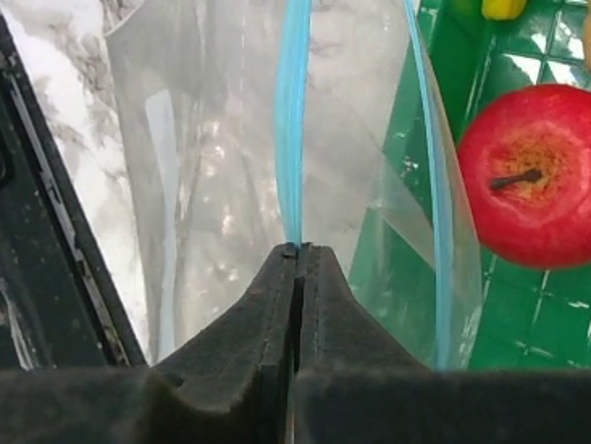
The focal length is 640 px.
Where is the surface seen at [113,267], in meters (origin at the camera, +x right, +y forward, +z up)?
(-0.121, 0.434, -0.030)

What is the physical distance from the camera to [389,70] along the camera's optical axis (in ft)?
1.10

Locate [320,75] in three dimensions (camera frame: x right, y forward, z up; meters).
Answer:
(0.014, 0.352, 0.083)

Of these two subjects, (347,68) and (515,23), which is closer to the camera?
(515,23)

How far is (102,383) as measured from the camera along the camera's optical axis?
3.4cm

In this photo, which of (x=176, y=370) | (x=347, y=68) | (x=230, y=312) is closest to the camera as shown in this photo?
(x=176, y=370)

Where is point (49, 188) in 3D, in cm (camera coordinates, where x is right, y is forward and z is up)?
(-18.1, 47.6, 2.6)

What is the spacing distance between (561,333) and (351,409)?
0.943 ft

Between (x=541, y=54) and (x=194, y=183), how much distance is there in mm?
206

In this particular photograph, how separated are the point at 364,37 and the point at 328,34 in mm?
22

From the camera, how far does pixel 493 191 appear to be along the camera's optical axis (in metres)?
0.24

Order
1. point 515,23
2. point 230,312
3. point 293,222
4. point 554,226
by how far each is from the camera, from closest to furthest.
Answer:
point 230,312 < point 293,222 < point 554,226 < point 515,23

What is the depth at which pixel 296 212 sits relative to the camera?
15.0 centimetres

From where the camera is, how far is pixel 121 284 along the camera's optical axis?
0.43 m

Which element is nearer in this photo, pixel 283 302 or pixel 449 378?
pixel 449 378

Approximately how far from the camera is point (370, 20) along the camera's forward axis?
343mm

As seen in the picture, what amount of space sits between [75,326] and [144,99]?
0.539 feet

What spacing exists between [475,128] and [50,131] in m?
0.34

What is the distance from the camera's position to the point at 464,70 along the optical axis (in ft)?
0.96

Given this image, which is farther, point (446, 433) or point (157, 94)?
point (157, 94)

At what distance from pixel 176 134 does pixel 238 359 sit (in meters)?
0.33

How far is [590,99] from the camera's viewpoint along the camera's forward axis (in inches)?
9.05

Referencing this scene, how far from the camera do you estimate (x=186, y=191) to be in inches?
15.18
